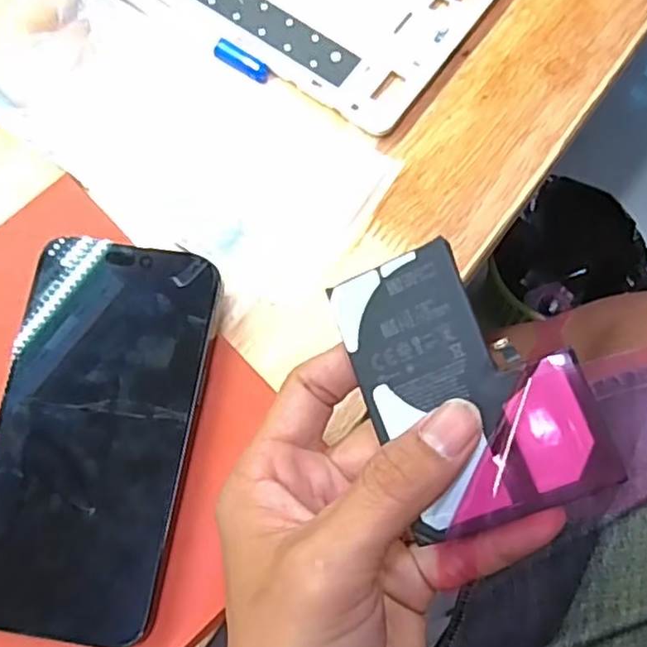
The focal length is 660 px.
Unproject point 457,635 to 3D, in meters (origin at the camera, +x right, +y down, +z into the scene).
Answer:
(0.093, 0.218, 0.440)

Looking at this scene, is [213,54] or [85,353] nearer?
[85,353]

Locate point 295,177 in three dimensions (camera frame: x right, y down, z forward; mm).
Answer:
(-13, -69, 323)

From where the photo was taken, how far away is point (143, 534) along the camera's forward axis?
0.253 meters

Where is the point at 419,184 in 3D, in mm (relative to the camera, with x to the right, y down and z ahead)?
(46, -66, 318)

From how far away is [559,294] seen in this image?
0.969 metres

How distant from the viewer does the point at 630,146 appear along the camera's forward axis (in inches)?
44.11

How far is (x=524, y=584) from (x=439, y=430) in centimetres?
29.1

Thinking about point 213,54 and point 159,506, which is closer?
point 159,506

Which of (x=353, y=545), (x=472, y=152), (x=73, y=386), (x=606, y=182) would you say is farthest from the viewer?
(x=606, y=182)

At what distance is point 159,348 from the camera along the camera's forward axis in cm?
27.5

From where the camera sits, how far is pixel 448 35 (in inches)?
13.32

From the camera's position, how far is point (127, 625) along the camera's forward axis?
24.9 centimetres

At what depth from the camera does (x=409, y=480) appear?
0.177 metres

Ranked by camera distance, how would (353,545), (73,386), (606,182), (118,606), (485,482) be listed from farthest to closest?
1. (606,182)
2. (73,386)
3. (118,606)
4. (485,482)
5. (353,545)

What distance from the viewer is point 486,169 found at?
1.051 feet

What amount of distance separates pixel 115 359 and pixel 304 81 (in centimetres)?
16.4

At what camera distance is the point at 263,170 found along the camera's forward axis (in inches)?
12.83

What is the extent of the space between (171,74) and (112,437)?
182 mm

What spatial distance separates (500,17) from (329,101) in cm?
10.0

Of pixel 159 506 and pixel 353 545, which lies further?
pixel 159 506

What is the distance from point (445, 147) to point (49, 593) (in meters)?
0.261
